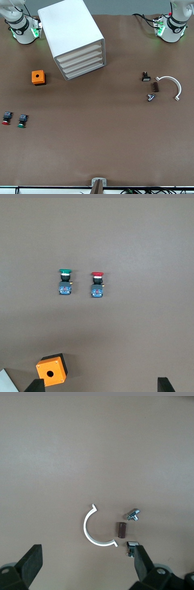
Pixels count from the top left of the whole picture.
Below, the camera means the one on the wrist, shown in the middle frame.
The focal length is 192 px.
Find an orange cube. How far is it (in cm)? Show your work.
Location: (51, 369)
Endpoints: (48, 357), (55, 384)
Span in pixels = sqrt((55 - 48)^2 + (384 - 357)^2) = 28 px
Physical span: about 9.1 cm
Depth = focal length * physical span / span in pixels = 192 * 9.1 / 28 = 62.4 cm
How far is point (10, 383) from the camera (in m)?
0.659
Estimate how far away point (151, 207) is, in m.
0.588
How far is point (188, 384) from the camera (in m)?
0.704
